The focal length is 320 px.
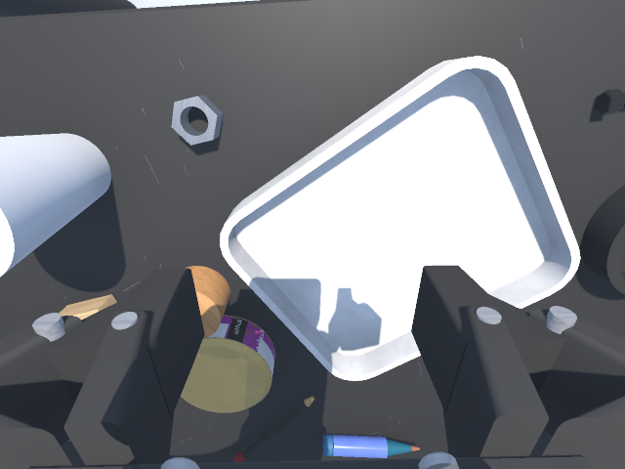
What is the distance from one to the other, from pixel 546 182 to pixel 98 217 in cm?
30.5

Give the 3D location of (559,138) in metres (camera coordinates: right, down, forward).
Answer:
(0.162, -0.063, 0.211)

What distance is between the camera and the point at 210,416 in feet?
1.093

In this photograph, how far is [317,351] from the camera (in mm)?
259

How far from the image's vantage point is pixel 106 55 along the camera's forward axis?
19.1 centimetres

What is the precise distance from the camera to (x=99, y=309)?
0.249 meters

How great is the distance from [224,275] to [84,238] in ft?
0.352

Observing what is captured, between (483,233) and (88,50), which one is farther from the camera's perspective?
(483,233)

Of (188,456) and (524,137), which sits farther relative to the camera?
(188,456)

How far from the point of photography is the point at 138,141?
21.3cm

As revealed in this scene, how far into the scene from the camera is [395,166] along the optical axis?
216 millimetres

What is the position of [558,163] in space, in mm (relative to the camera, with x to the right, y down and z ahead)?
(167, -48, 218)

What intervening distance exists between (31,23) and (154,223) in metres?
0.132

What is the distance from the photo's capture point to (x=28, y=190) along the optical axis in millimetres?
150

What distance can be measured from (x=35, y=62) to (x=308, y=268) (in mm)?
216

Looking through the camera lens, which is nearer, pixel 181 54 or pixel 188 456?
pixel 181 54

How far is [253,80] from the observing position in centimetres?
19.7
